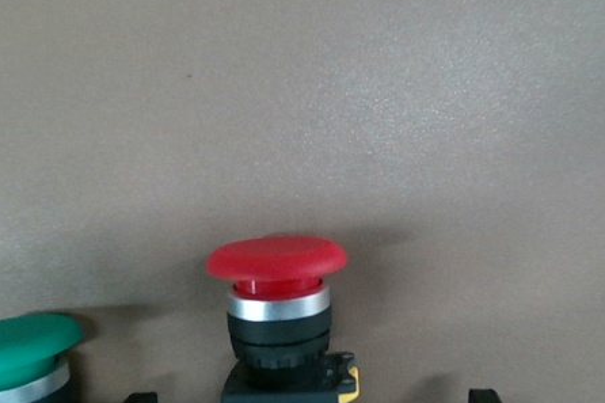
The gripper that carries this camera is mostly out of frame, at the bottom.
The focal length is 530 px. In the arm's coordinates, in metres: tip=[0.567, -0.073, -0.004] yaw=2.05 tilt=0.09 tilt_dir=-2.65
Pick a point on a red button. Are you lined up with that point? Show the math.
Red button: at (276, 289)
Spot straight below the gripper: (314, 400)
Error right in the image ≈ -0.010 m
Error up in the image ≈ 0.038 m
Image right, in the arm's axes = (cos(yaw), sin(yaw)) = (cos(2.05), sin(2.05)) = (-0.461, 0.887)
Image up, in the arm's axes = (-sin(yaw), cos(yaw)) = (-0.887, -0.461)
Move = error right × image right + error up × image up = -0.010 × (-0.461, 0.887) + 0.038 × (-0.887, -0.461) = (-0.029, -0.026) m
Target = tip + move = (0.567, -0.073) + (-0.029, -0.026) = (0.538, -0.099) m
Length of the move = √((-0.029)² + (-0.026)²) = 0.039 m
Lined up (within 0.02 m)? 0.039 ≥ 0.02, so no
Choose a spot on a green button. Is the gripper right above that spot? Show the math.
Green button: at (2, 357)
Spot straight below the gripper: (314, 400)
Error right in the image ≈ -0.085 m
Error up in the image ≈ 0.021 m
Image right, in the arm's axes = (cos(yaw), sin(yaw)) = (cos(2.05), sin(2.05)) = (-0.461, 0.887)
Image up, in the arm's axes = (-sin(yaw), cos(yaw)) = (-0.887, -0.461)
Move = error right × image right + error up × image up = -0.085 × (-0.461, 0.887) + 0.021 × (-0.887, -0.461) = (0.021, -0.085) m
Target = tip + move = (0.567, -0.073) + (0.021, -0.085) = (0.588, -0.158) m
Length of the move = √(0.021² + (-0.085)²) = 0.088 m
Lined up (within 0.02 m)? 0.088 ≥ 0.02, so no
